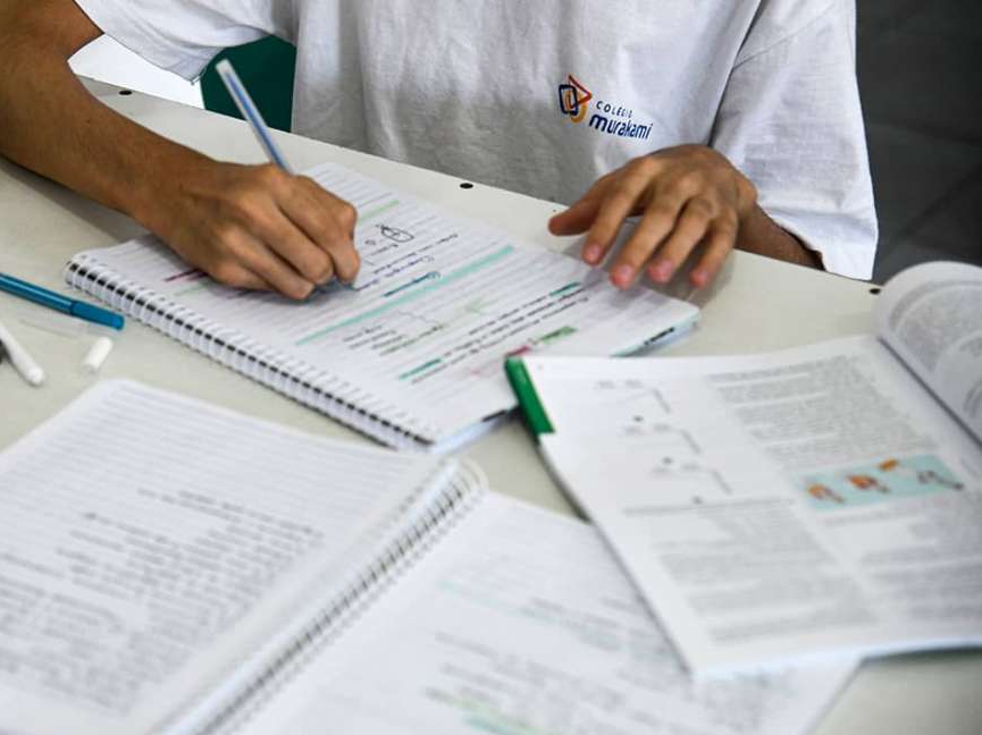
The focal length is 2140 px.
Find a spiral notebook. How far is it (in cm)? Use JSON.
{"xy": [394, 318], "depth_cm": 95.5}
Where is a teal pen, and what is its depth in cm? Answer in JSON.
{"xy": [6, 281], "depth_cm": 98.1}
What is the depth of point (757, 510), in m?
0.838
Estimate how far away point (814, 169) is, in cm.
113.1
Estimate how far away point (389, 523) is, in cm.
81.4
